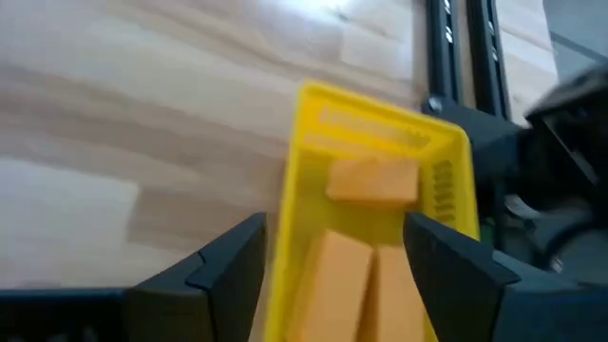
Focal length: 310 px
> How much distance separates the camera from point [28, 119]?
0.168 metres
> What's the range from the camera to point [25, 28]?
0.182 metres
> More than 0.3 metres between the camera and point [60, 133]?
no
> What's the z-distance of point [12, 277] from the camera?
0.148 metres
> i need the depth for point [428, 205]
0.207 metres
> Let me know the depth of point [399, 131].
0.195 metres
> Tell me the distance between point [34, 182] and point [25, 28].
0.097 metres
> Report the point-to-point distance between point [12, 277] and point [399, 131].
0.220 metres
